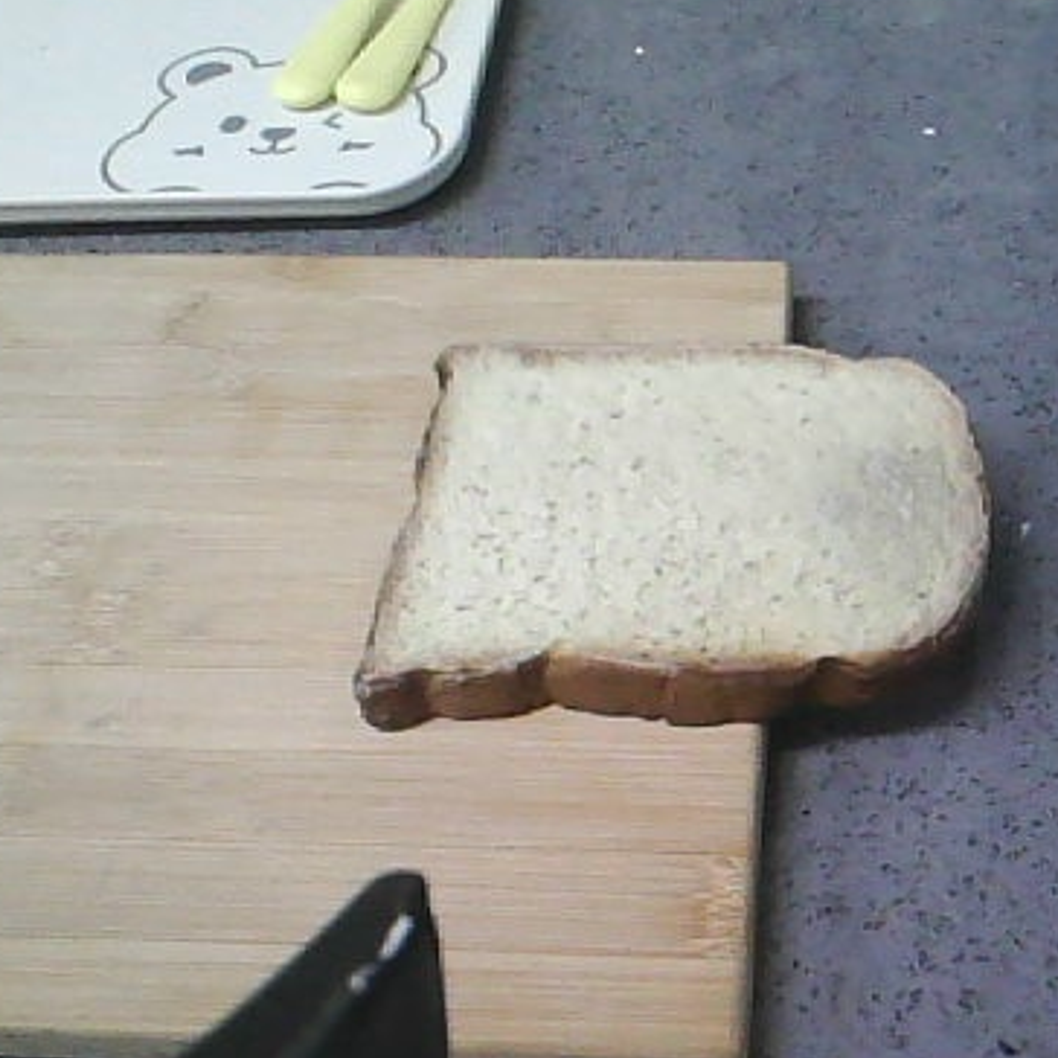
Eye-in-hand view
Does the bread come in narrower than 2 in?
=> no
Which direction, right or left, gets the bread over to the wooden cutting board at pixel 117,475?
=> left
